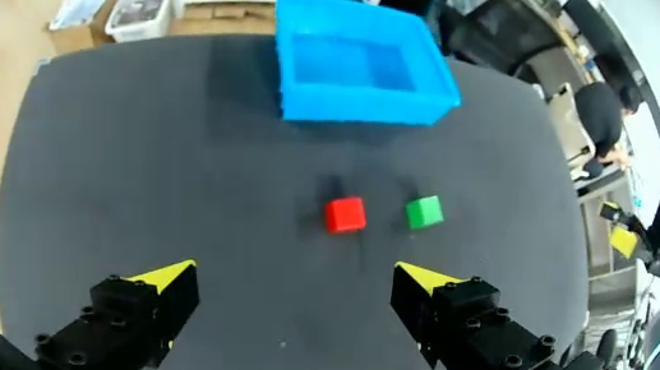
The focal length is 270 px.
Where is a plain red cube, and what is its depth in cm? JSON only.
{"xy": [344, 212], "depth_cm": 25.7}
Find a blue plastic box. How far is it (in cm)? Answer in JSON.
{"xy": [358, 61], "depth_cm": 37.1}
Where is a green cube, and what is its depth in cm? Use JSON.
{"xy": [424, 211], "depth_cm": 27.4}
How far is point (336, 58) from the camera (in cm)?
36.5
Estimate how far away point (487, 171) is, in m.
0.353
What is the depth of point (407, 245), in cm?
28.6
